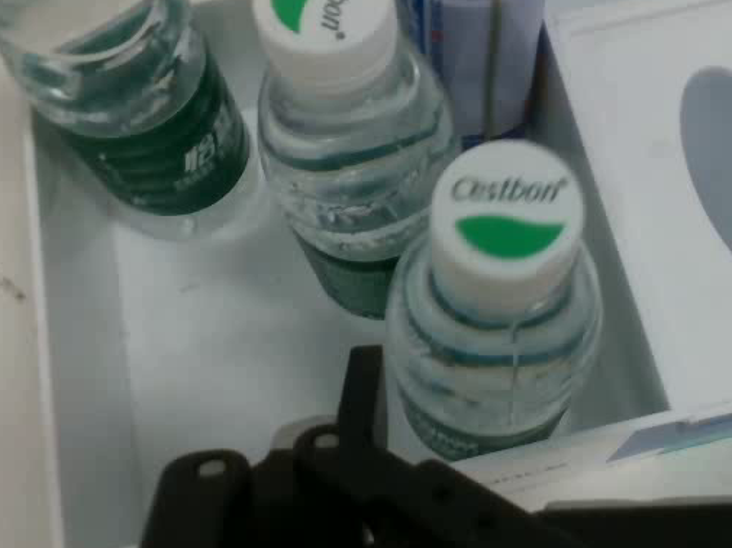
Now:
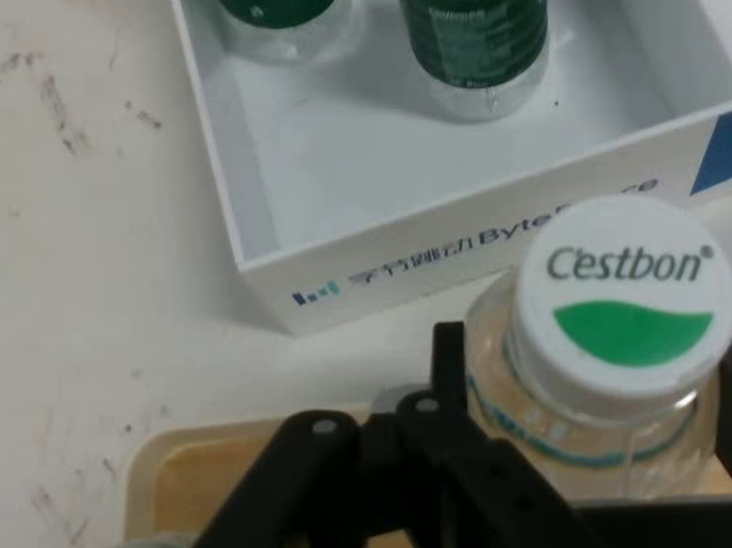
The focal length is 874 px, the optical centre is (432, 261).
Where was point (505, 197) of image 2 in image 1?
hidden
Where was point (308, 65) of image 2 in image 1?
[203, 243]
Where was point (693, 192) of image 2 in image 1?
[609, 460]
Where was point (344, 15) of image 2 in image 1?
[248, 191]
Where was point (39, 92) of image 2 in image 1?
out of view
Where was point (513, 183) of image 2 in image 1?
hidden
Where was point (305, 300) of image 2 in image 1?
out of view
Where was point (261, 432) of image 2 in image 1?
out of view
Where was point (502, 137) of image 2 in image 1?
hidden
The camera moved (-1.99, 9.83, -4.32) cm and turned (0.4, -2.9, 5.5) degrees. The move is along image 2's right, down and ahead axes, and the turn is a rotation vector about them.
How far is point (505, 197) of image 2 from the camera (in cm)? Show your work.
Same point in image 1: hidden, so can't triangulate
Depth ≈ 31.6 cm
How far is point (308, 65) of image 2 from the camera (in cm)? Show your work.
Same point in image 1: (203, 243)
Lens distortion: small
Without the rotation = (203, 243) rotated by (-0.4, 2.9, -5.5) degrees = (249, 269)
Shift in y = 269 - 65 = 204 px
Pixels from centre = 269 - 261 = 8 px
Depth = (focal length · move down - pixels from centre · move ahead) / shift = (874 · 9.83 - 8 · (-4.32)) / 204 = (8591.42 - (-34.56)) / 204 = 8625.98 / 204 = 42.3 cm
